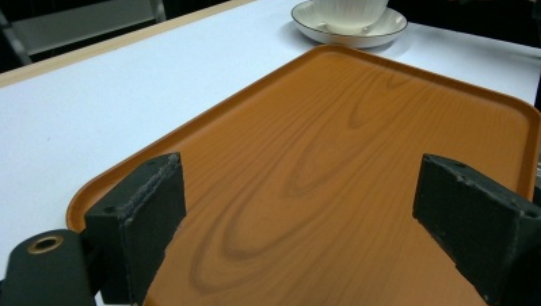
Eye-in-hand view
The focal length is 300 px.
The range from the camera to the spot at pixel (232, 18) is 52.8 cm.
The spot at pixel (408, 175) lies at roughly 24.8 cm from the camera.
The vector from the spot at pixel (166, 33) to the spot at pixel (408, 175) has a length of 42.4 cm.
Between the spot at pixel (166, 33) and the spot at pixel (29, 188), the one that comes first in depth is the spot at pixel (29, 188).
